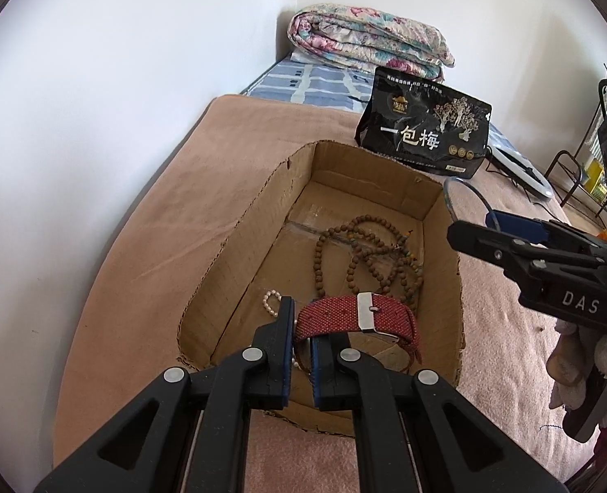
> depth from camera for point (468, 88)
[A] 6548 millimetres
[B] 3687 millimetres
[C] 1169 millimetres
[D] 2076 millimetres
[C] 1169 millimetres
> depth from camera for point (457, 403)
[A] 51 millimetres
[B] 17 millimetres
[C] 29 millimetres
[A] 51 millimetres
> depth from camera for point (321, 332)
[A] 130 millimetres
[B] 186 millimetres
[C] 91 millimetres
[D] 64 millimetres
[C] 91 millimetres
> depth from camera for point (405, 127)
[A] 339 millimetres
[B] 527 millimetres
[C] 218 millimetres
[A] 339 millimetres
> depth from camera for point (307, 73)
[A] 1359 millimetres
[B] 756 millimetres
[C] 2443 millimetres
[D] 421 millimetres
[B] 756 millimetres
